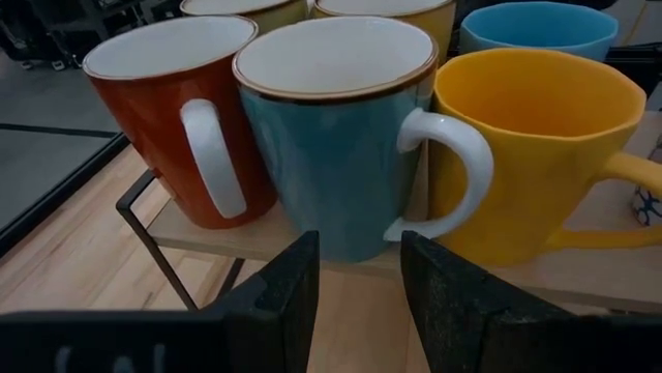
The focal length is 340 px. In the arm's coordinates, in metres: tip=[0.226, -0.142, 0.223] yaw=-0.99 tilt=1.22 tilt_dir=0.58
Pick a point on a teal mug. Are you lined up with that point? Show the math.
Teal mug: at (331, 136)
Spot straight below the gripper: below the picture
Offset right in the picture: about -0.011 m
Offset up in the picture: about 0.044 m
Picture right, in the arm's axes = (cos(yaw), sin(yaw)) = (cos(-0.99), sin(-0.99)) = (0.549, -0.836)
Picture up, in the arm's axes = (-sin(yaw), cos(yaw)) = (0.836, 0.549)
Move = offset right * picture right + offset up * picture up = -0.011 * (0.549, -0.836) + 0.044 * (0.836, 0.549) = (0.031, 0.033) m
Goal = tip + move = (0.226, -0.142) + (0.031, 0.033) = (0.257, -0.109) m
Distance to move = sqrt(0.031^2 + 0.033^2) = 0.045 m
Lined up (within 0.02 m)? 0.045 >= 0.02, so no
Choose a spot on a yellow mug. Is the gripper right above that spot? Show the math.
Yellow mug: at (528, 146)
Spot straight below the gripper: below the picture
Offset right in the picture: about 0.064 m
Offset up in the picture: about 0.036 m
Picture right, in the arm's axes = (cos(yaw), sin(yaw)) = (cos(-0.99), sin(-0.99)) = (0.549, -0.836)
Picture up, in the arm's axes = (-sin(yaw), cos(yaw)) = (0.836, 0.549)
Move = offset right * picture right + offset up * picture up = 0.064 * (0.549, -0.836) + 0.036 * (0.836, 0.549) = (0.065, -0.034) m
Goal = tip + move = (0.226, -0.142) + (0.065, -0.034) = (0.291, -0.176) m
Distance to move = sqrt(0.065^2 + (-0.034)^2) = 0.073 m
Lined up (within 0.02 m)? 0.073 >= 0.02, so no
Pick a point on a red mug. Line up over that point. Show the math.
Red mug: at (181, 115)
Spot straight below the gripper: below the picture
Offset right in the picture: about -0.082 m
Offset up in the picture: about 0.070 m
Picture right, in the arm's axes = (cos(yaw), sin(yaw)) = (cos(-0.99), sin(-0.99)) = (0.549, -0.836)
Picture up, in the arm's axes = (-sin(yaw), cos(yaw)) = (0.836, 0.549)
Move = offset right * picture right + offset up * picture up = -0.082 * (0.549, -0.836) + 0.070 * (0.836, 0.549) = (0.014, 0.107) m
Goal = tip + move = (0.226, -0.142) + (0.014, 0.107) = (0.240, -0.035) m
Distance to move = sqrt(0.014^2 + 0.107^2) = 0.108 m
Lined up to begin with (within 0.02 m)? 0.108 >= 0.02, so no
